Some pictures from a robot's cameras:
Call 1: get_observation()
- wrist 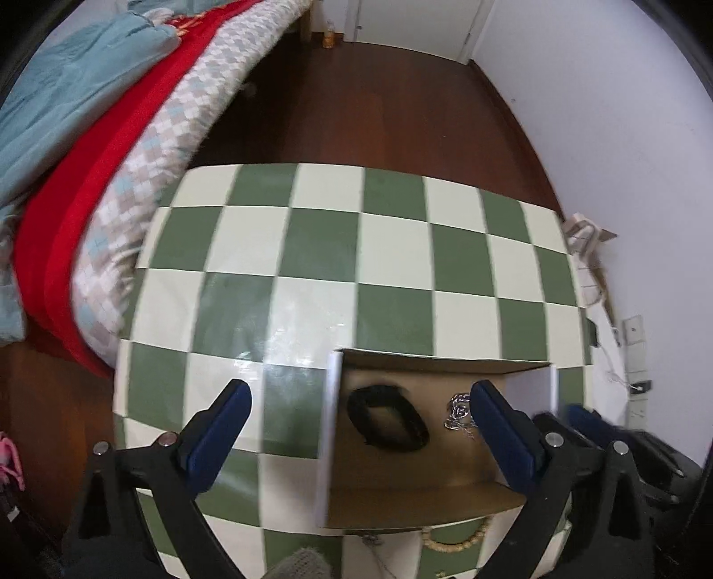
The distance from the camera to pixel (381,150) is 910 mm.
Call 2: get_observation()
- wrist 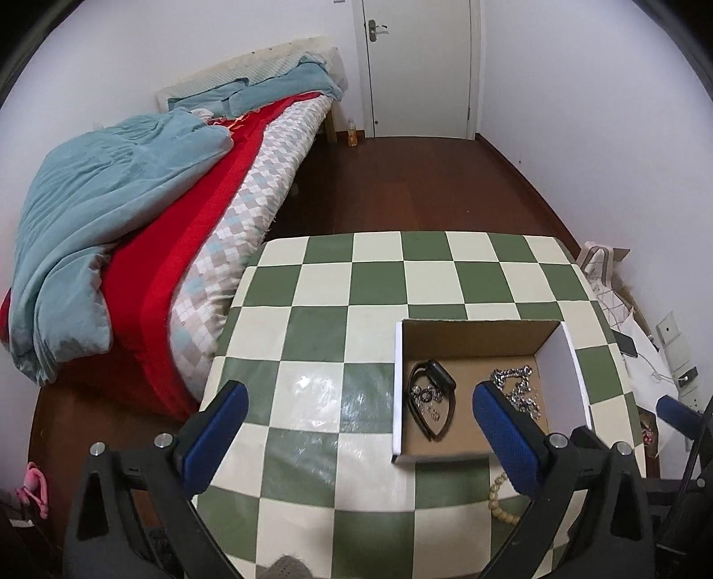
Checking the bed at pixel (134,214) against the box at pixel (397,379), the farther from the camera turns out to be the bed.
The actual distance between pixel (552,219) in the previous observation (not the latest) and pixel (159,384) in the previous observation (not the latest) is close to 549 mm.
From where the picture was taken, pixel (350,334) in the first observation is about 242 mm away.
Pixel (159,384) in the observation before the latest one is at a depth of 201 mm.
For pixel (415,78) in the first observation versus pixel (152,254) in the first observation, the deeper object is pixel (415,78) in the first observation.
